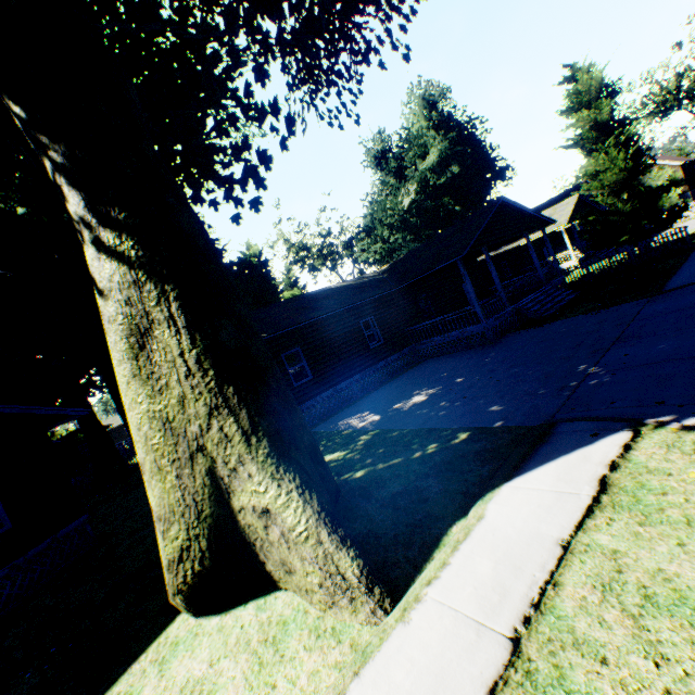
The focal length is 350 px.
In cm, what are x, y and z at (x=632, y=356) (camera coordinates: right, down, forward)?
(681, 22, 830)

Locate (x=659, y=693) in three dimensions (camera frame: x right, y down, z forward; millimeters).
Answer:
(2178, 2412, 2424)

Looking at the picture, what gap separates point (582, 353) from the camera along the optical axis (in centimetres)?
1009

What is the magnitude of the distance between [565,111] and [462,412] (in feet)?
80.9

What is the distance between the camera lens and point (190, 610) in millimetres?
5574

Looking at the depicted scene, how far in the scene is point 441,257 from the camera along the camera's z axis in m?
17.3

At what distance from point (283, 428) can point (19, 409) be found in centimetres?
1079

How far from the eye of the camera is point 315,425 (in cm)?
1578

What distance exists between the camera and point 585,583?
339 cm

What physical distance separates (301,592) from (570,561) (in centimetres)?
347

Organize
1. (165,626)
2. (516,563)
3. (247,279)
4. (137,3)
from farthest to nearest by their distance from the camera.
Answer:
1. (247,279)
2. (137,3)
3. (165,626)
4. (516,563)

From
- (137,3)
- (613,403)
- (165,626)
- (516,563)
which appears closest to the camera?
(516,563)

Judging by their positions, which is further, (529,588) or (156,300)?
(156,300)

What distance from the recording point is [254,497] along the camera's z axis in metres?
5.18

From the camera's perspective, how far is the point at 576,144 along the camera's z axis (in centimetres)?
2322

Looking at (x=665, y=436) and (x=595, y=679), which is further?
(x=665, y=436)

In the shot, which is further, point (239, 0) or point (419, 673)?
point (239, 0)

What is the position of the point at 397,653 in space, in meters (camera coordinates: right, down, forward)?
(0.51, 3.09, 3.52)

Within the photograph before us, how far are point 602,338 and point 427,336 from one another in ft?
30.8

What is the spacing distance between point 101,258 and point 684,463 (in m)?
9.04

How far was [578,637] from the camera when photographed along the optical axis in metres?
2.96

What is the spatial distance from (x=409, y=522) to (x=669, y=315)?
10020 millimetres

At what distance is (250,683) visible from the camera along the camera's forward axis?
4016 millimetres
